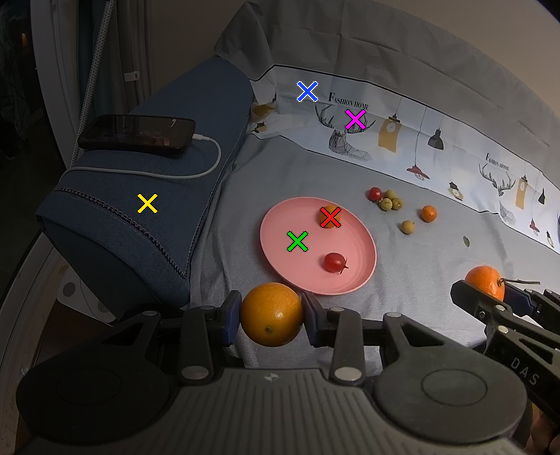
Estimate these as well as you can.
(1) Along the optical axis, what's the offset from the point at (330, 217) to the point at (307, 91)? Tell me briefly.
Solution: Looks like 21.0cm.
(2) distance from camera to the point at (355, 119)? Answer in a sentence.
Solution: I'd estimate 67.0cm.
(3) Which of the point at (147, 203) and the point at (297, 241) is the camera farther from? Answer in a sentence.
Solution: The point at (297, 241) is farther.
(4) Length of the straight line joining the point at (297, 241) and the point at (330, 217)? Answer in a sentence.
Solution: I'd say 7.6cm.
